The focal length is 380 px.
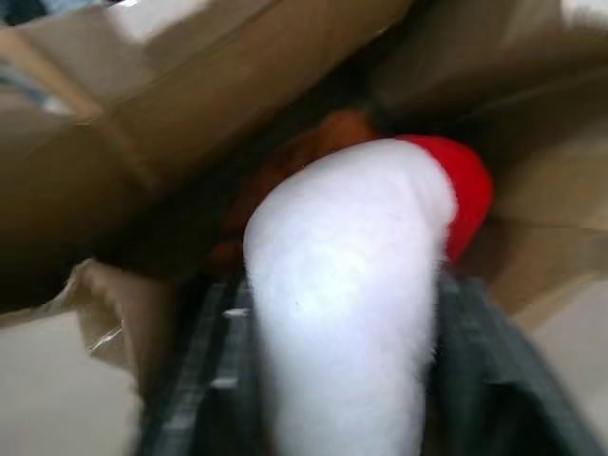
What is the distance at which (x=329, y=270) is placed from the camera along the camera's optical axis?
61 mm

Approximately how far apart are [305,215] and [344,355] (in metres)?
0.024

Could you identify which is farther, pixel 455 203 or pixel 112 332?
pixel 455 203

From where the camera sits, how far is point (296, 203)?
2.71 inches

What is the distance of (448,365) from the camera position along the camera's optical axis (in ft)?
0.215

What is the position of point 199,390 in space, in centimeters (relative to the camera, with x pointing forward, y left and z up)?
(5.4, 1.5, -2.4)

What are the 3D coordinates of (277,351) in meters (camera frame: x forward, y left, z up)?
(0.063, 0.004, -0.021)

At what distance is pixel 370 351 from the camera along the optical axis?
5.9 centimetres

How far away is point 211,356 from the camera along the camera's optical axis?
58mm

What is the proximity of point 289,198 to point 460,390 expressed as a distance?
4.5 cm

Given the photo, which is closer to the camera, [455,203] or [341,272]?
[341,272]

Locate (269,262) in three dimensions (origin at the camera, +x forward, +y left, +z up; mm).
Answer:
(65, 5, -6)

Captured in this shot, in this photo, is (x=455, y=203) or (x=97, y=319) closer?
(x=97, y=319)

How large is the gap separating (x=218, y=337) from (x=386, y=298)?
0.093 ft

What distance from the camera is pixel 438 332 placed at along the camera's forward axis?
0.222ft

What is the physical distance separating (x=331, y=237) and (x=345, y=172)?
0.016 meters

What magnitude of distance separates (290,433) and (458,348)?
0.103 feet

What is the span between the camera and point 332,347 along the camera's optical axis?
0.059 meters

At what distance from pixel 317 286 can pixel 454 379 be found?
0.097ft

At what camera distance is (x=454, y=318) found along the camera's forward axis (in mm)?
64

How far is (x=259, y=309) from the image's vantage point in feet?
0.215
